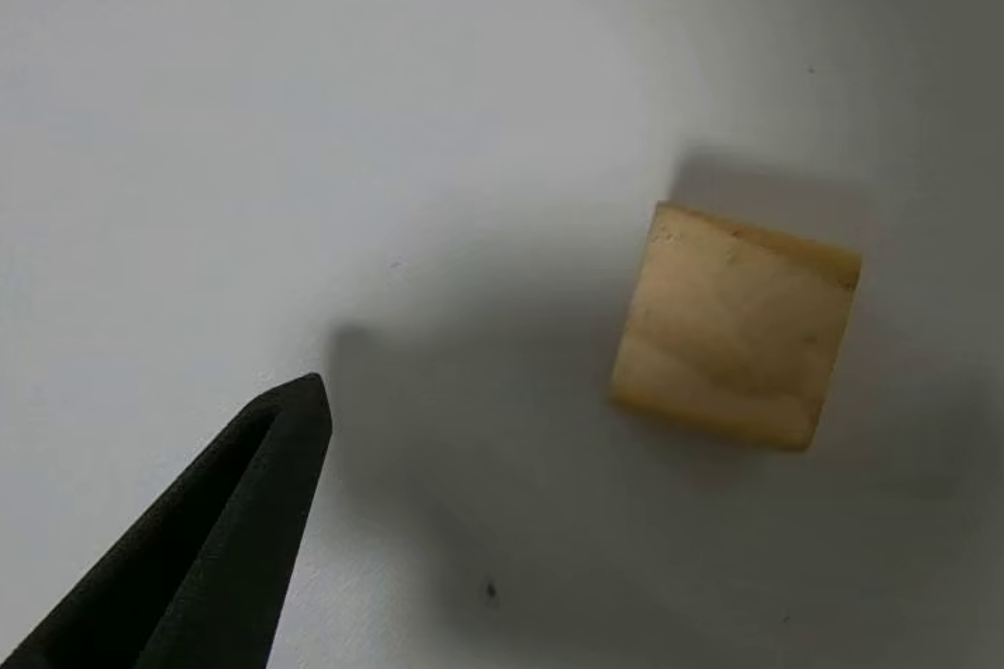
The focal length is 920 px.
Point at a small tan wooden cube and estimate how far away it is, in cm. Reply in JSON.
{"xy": [734, 323], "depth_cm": 10.9}
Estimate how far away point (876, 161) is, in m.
0.131
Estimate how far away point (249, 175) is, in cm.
13.7
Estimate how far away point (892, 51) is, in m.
0.130
